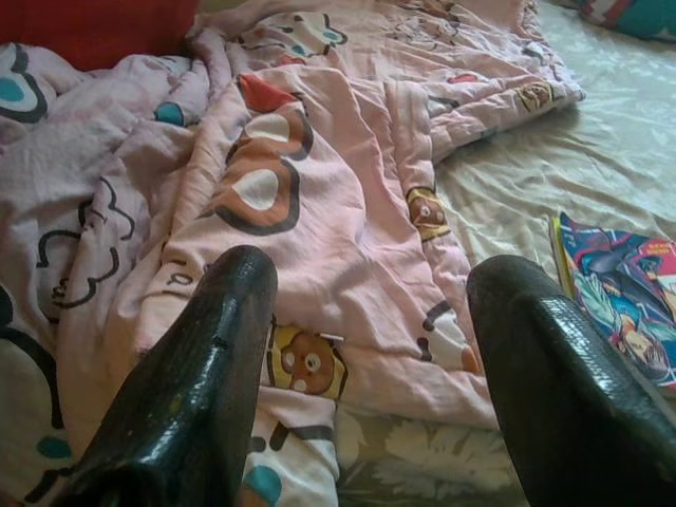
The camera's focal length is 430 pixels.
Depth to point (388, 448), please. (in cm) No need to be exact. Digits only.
34
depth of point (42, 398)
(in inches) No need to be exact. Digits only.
13
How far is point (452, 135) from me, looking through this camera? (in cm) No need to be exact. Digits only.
54
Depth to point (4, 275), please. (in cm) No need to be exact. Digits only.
31
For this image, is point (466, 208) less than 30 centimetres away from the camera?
No.
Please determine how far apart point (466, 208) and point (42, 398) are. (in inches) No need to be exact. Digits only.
18
